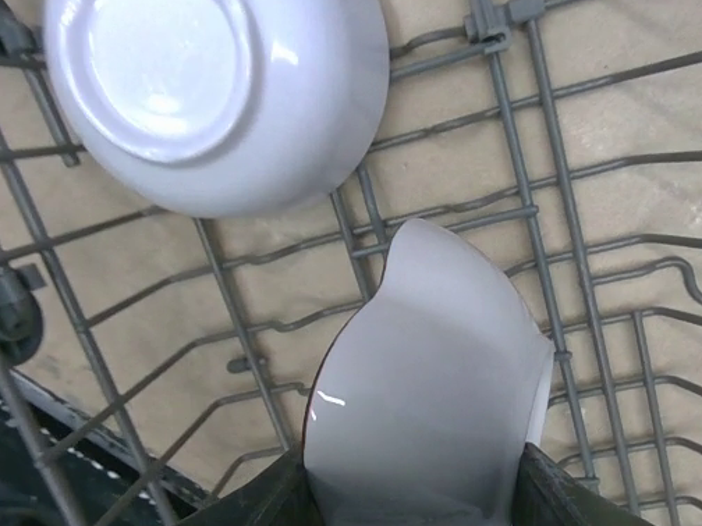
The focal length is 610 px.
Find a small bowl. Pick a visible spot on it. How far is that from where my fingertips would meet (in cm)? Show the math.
Where the fingertips would meet: pixel (418, 453), depth ≈ 14.6 cm
Small bowl: pixel (219, 59), depth ≈ 16.6 cm
Forward = object depth - fingertip depth = 16.6 - 14.6 = 2.0 cm
Right of the fingertips ≈ -5.6 cm
Down from the fingertips ≈ -10.4 cm
Total distance = sqrt(forward^2 + right^2 + down^2) = sqrt(2.0^2 + (-5.6)^2 + (-10.4)^2) = 12.0 cm
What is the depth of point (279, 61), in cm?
16.8
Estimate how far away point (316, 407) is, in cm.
11.8
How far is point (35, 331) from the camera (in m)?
0.192
